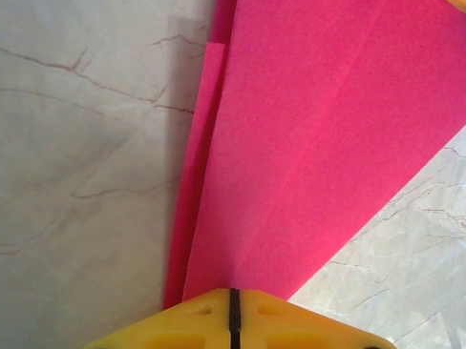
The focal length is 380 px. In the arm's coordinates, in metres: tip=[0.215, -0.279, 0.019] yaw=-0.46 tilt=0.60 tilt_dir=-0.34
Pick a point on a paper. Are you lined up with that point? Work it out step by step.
Paper: at (354, 74)
Going straight down, the gripper lands at: (225, 298)
Offset right in the image ~ 0.037 m
Offset up in the image ~ 0.054 m
Image right, in the arm's axes = (cos(yaw), sin(yaw)) = (cos(-0.46), sin(-0.46)) = (0.896, -0.444)
Image up, in the arm's axes = (-sin(yaw), cos(yaw)) = (0.444, 0.896)
Move = offset right * image right + offset up * image up = 0.037 * (0.896, -0.444) + 0.054 * (0.444, 0.896) = (0.057, 0.032) m
Goal = tip + move = (0.215, -0.279) + (0.057, 0.032) = (0.272, -0.247) m
Distance to move = sqrt(0.057**2 + 0.032**2) = 0.065 m
Lined up (within 0.02 m)? 0.065 >= 0.02, so no
